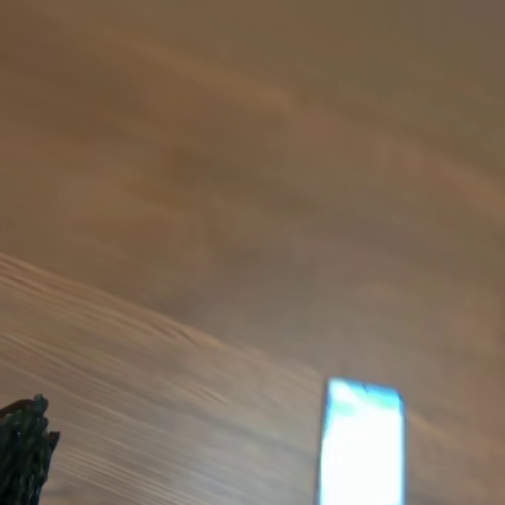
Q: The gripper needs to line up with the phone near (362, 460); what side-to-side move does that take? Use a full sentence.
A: The lateral move that lines the hand up with the phone near (362, 460) is 8.0 cm right.
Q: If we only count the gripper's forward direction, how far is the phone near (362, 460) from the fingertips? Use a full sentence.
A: The approach-axis offset between the TCP and the phone near (362, 460) is 23.4 cm.
